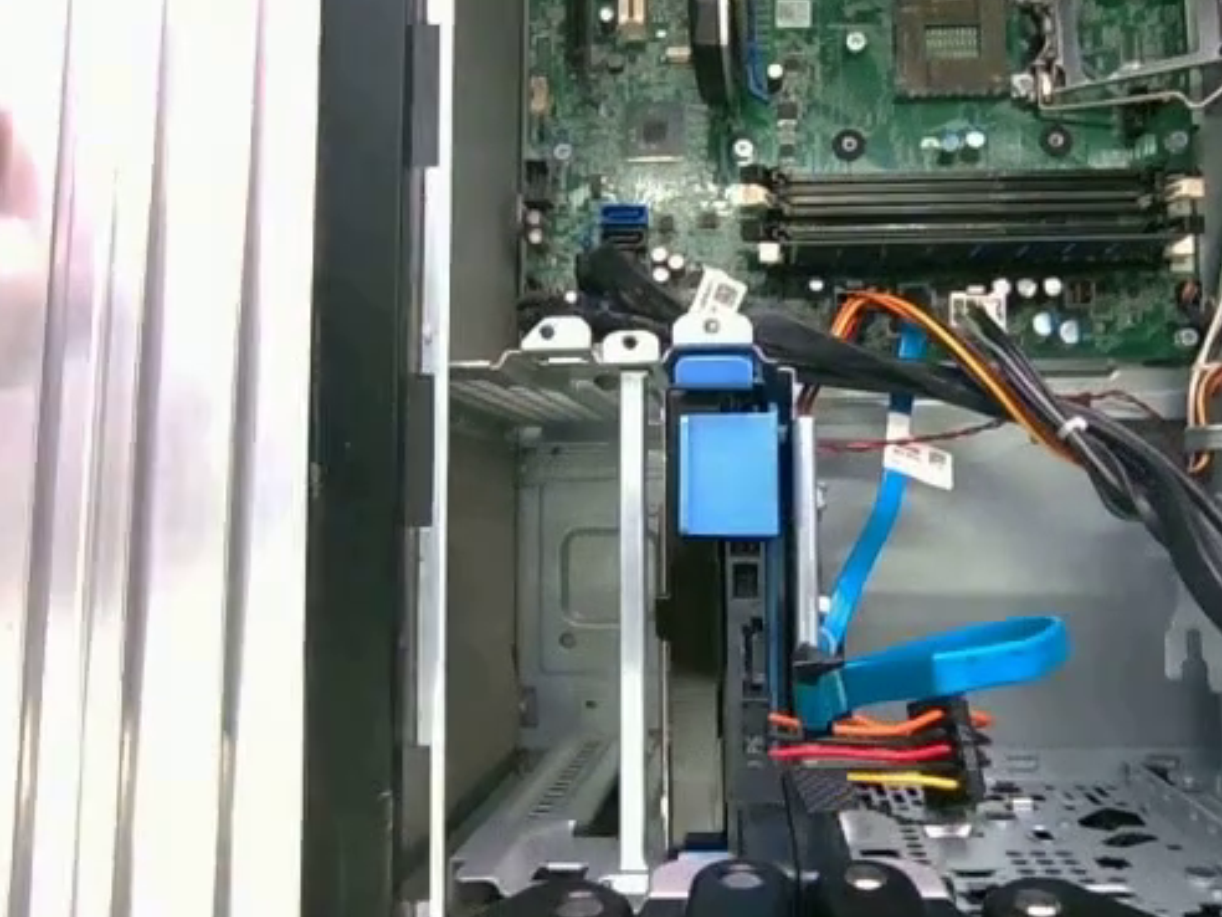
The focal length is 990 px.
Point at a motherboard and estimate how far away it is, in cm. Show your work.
Pixel: (840, 60)
Endpoints: (528, 81), (1196, 95)
Span in the image = sqrt((1196 - 528)^2 + (95 - 81)^2) = 668 px
Real span ≈ 24.4 cm
Distance from the camera = focal length * real span / span in the image = 990 * 24.4 / 668 = 36.2 cm
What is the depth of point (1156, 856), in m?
0.278
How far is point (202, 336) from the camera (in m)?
0.392
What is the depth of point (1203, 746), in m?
0.356
